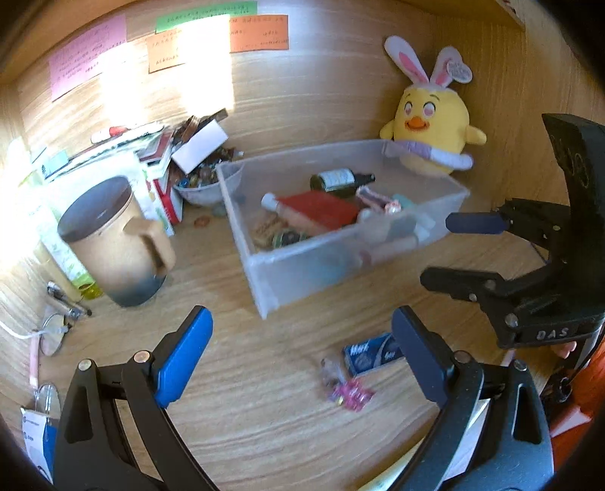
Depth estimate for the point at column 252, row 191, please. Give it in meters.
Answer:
0.287 m
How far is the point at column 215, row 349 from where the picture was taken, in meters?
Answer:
0.173 m
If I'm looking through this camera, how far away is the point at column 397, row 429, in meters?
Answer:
0.121 m
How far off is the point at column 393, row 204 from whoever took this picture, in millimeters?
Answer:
245 mm
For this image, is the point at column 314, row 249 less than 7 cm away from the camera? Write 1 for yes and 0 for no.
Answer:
0
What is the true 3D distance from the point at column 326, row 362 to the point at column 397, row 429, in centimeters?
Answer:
8.3 cm
